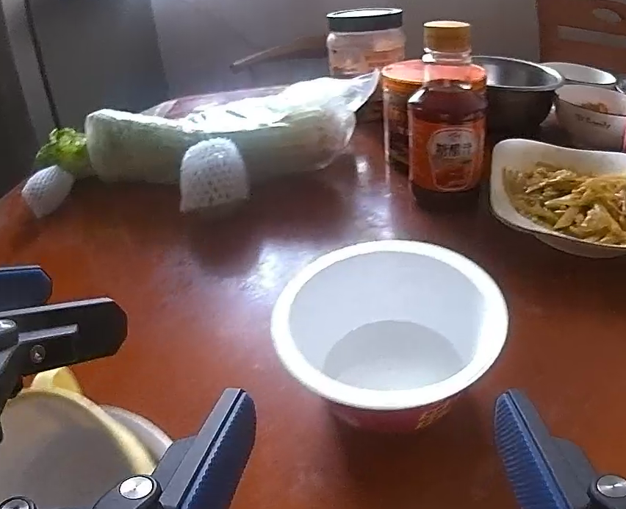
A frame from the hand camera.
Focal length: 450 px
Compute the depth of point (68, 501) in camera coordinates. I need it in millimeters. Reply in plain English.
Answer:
In this image, the depth of point (68, 501) is roughly 159mm.
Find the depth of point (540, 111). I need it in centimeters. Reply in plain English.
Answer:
The depth of point (540, 111) is 45.5cm.
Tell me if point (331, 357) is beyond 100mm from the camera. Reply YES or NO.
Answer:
YES
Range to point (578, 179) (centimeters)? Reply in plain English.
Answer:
Point (578, 179) sits 33.3cm from the camera.
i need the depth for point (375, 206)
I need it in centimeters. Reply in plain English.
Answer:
Along the camera's viewing axis, point (375, 206) is 38.3cm out.
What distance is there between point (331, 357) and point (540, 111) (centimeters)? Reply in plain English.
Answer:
Point (331, 357) and point (540, 111) sit about 39.3cm from each other.
